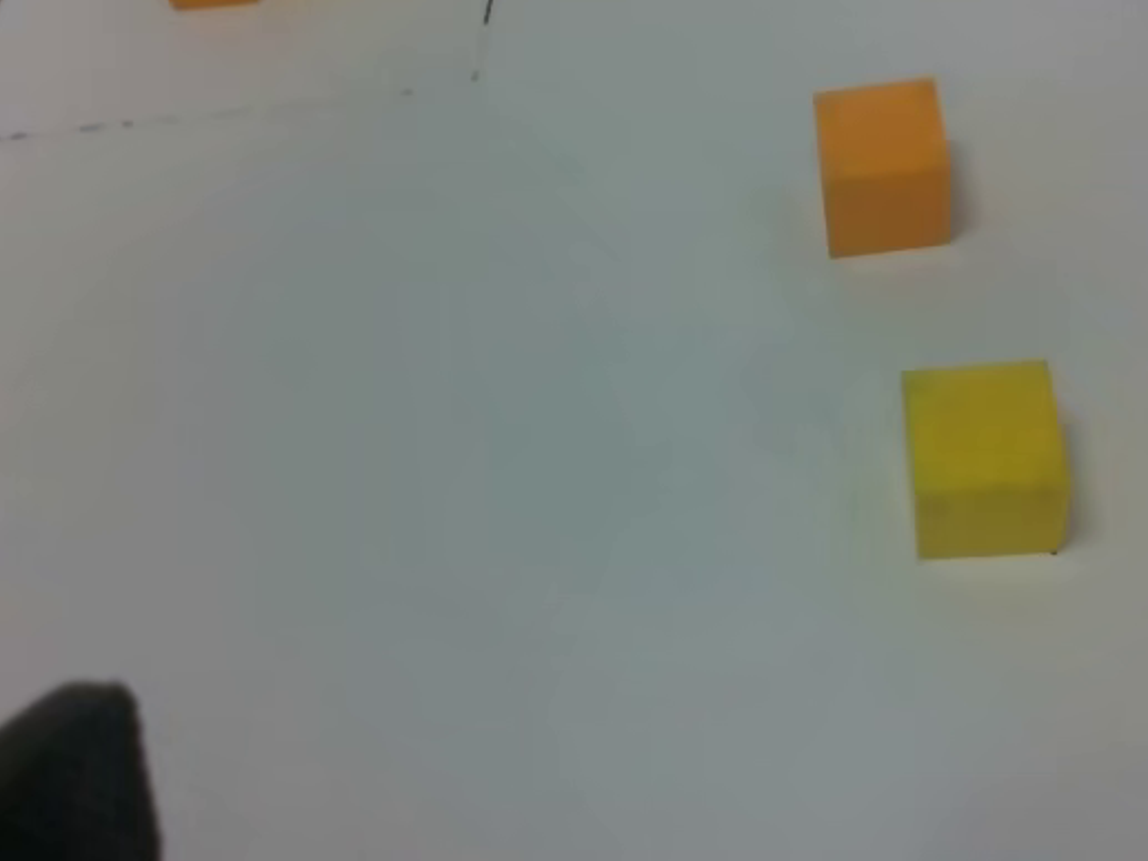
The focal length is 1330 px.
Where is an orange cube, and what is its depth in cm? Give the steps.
Pixel: (884, 165)
Endpoints: (876, 85), (894, 248)
Size in pixels = sqrt((894 - 876)^2 + (248 - 85)^2) = 164 px
True size: about 5.5 cm
Depth = focal length * true size / size in pixels = 1330 * 5.5 / 164 = 44.6 cm
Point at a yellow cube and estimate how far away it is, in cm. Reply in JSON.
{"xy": [989, 458], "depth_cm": 36.0}
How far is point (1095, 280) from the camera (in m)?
0.433
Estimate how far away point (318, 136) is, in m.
0.552
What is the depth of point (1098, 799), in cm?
33.7
